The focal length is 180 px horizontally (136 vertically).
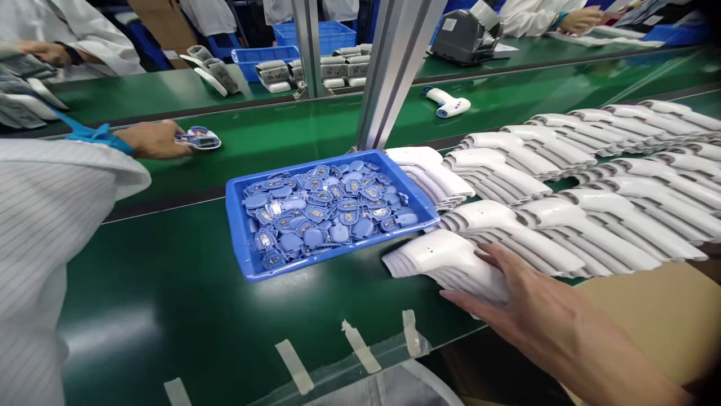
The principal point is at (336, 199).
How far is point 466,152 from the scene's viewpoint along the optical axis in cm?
29.1

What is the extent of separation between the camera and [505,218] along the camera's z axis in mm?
229

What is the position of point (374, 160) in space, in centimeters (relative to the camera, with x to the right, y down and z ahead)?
(6.6, -9.0, 30.3)

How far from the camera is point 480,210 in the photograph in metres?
0.232

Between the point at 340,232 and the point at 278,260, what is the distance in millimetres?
86

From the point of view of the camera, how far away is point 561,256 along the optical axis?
206 mm

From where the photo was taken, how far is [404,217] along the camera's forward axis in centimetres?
23.6

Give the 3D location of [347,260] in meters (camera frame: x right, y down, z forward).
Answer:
(0.024, 0.168, 0.370)

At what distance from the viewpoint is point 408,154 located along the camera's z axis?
29.0cm

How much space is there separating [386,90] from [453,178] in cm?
18.0

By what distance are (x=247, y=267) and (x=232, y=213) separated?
3.38 inches

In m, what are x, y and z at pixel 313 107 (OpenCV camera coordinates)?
(-0.069, -0.378, 0.536)

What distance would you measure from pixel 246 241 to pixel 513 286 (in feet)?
0.900

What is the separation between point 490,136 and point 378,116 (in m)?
0.239

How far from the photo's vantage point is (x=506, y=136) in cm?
31.8

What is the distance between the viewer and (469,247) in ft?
0.706

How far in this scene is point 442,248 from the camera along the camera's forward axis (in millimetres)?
205

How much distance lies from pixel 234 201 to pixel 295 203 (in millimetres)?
78
